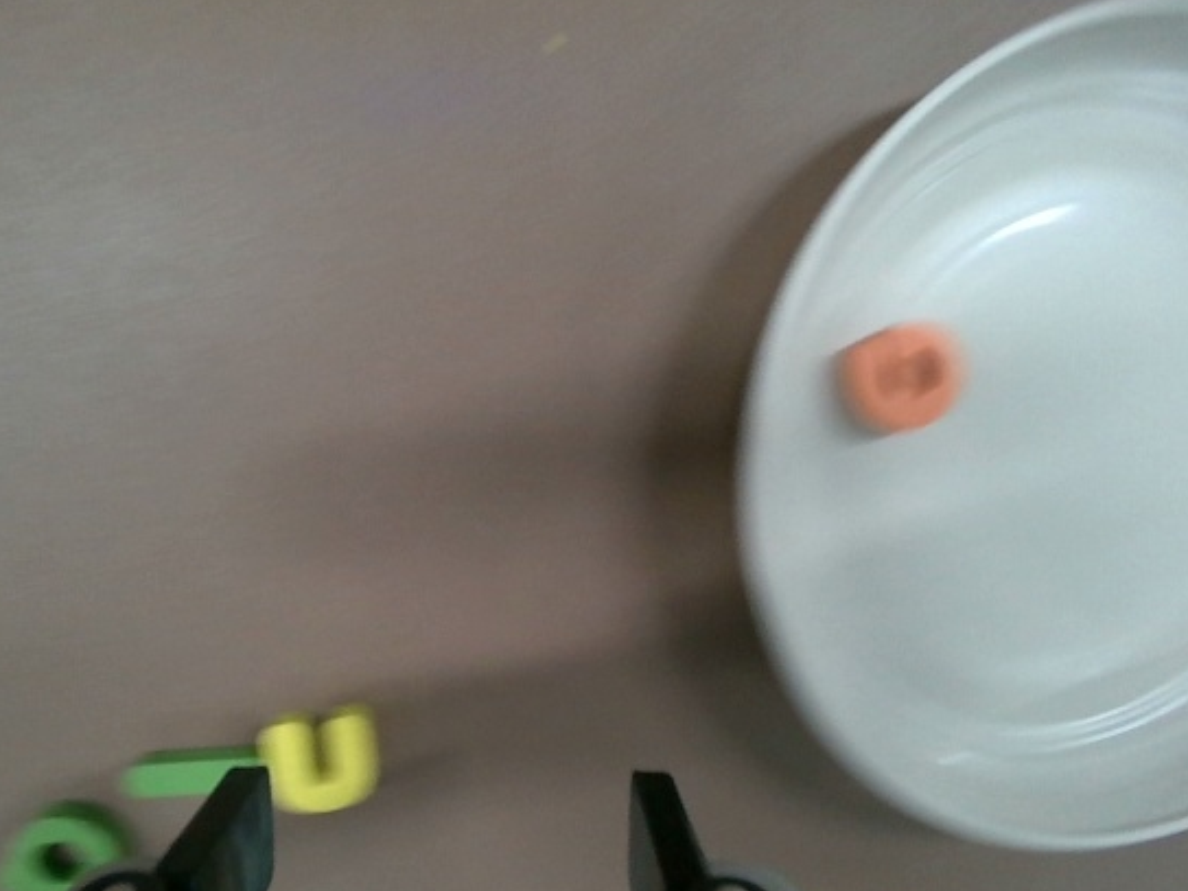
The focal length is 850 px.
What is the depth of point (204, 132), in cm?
18.5
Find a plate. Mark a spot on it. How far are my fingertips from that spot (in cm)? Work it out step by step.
Where the fingertips would meet: pixel (455, 808), depth ≈ 16.4 cm
Plate: pixel (979, 583), depth ≈ 22.2 cm
Ahead = object depth - fingertip depth = 22.2 - 16.4 = 5.8 cm
Right of the fingertips ≈ 13.5 cm
Down from the fingertips ≈ -3.8 cm
Distance = sqrt(ahead^2 + right^2 + down^2) = sqrt(5.8^2 + 13.5^2 + (-3.8)^2) = 15.2 cm
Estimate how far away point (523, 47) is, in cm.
19.0
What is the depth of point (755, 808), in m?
0.229
